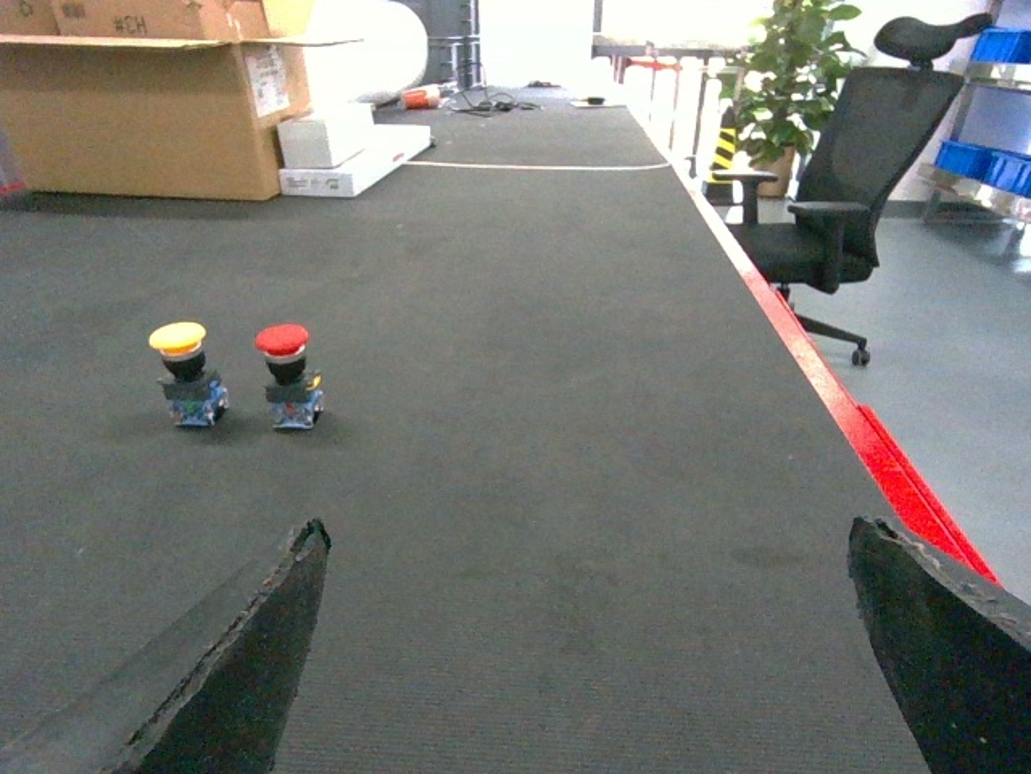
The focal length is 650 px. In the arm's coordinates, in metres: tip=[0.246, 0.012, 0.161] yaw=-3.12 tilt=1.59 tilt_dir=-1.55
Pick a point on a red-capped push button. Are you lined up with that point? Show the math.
Red-capped push button: pixel (287, 379)
Where the gripper would land if it went straight down: below the image
Gap right in the image ≈ -0.196 m
Gap up in the image ≈ 0.357 m
Image right, in the arm's axes = (cos(yaw), sin(yaw)) = (cos(-3.12), sin(-3.12)) = (-1.000, -0.022)
Image up, in the arm's axes = (-sin(yaw), cos(yaw)) = (0.022, -1.000)
Move = gap right * image right + gap up * image up = -0.196 * (-1.000, -0.022) + 0.357 * (0.022, -1.000) = (0.204, -0.353) m
New position = tip + move = (0.246, 0.012) + (0.204, -0.353) = (0.450, -0.341) m
Length of the move = sqrt(0.204^2 + (-0.353)^2) = 0.408 m
Lined up (within 0.02 m)? 0.408 >= 0.02, so no
